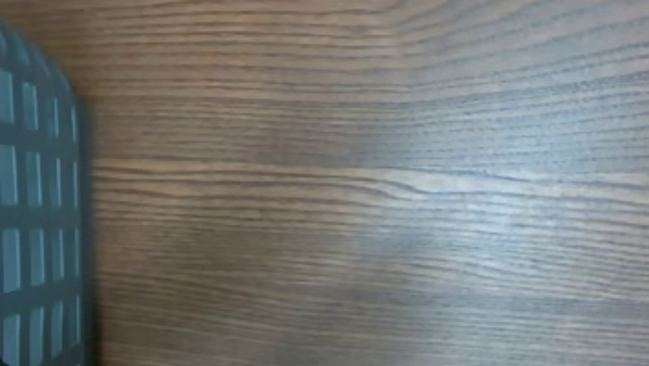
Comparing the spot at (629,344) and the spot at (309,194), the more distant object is the spot at (309,194).
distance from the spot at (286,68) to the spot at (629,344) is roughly 0.303 m
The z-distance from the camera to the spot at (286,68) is 0.367 m.
